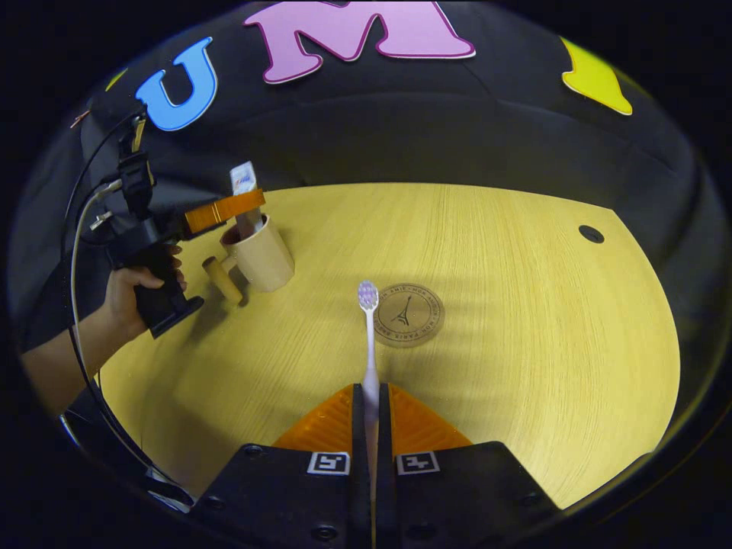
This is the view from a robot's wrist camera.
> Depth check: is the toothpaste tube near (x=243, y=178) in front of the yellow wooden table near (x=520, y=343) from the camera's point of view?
no
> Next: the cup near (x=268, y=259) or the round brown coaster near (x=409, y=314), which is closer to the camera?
round brown coaster
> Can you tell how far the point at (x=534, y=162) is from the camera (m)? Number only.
0.328
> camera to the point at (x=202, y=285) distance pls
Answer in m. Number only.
0.384
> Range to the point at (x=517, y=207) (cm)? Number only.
38.7
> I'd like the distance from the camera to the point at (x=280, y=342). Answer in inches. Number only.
10.6
